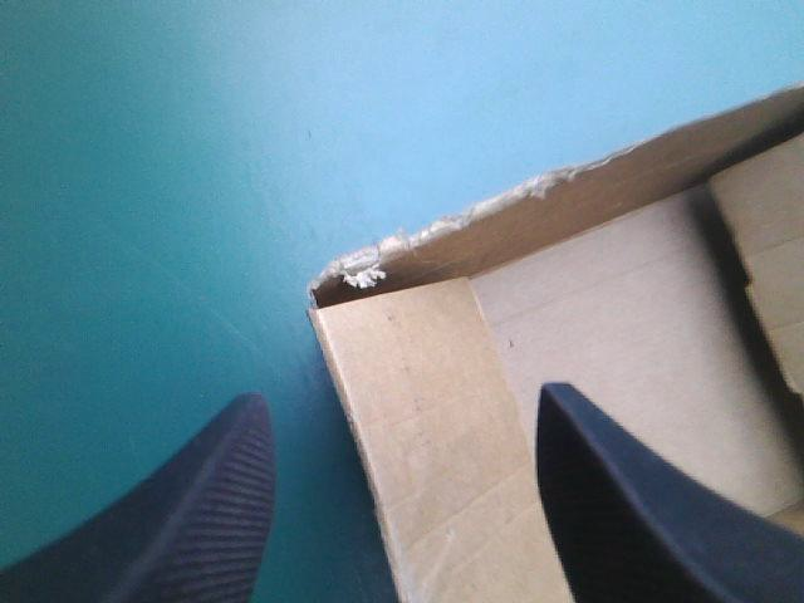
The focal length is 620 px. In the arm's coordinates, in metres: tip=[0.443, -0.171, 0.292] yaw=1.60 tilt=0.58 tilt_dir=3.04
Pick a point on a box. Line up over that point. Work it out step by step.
Box: pixel (598, 277)
Spot straight below the gripper: (369, 413)
Error right in the picture ≈ 0.126 m
Error up in the picture ≈ 0.069 m
Picture right, in the arm's axes = (cos(yaw), sin(yaw)) = (cos(1.60), sin(1.60)) = (-0.029, 1.000)
Picture up, in the arm's axes = (-sin(yaw), cos(yaw)) = (-1.000, -0.029)
Move = error right × picture right + error up × picture up = 0.126 × (-0.029, 1.000) + 0.069 × (-1.000, -0.029) = (-0.073, 0.124) m
Target = tip + move = (0.443, -0.171) + (-0.073, 0.124) = (0.370, -0.047) m
Length of the move = √((-0.073)² + 0.124²) = 0.144 m
Lined up already (within 0.02 m)? 0.144 ≥ 0.02, so no
